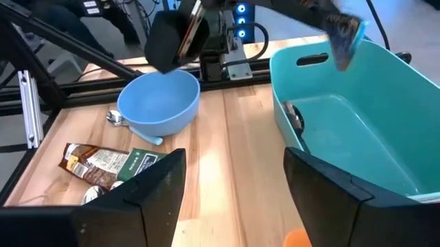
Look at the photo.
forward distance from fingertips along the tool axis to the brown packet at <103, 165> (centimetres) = 23
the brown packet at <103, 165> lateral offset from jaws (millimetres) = left by 208
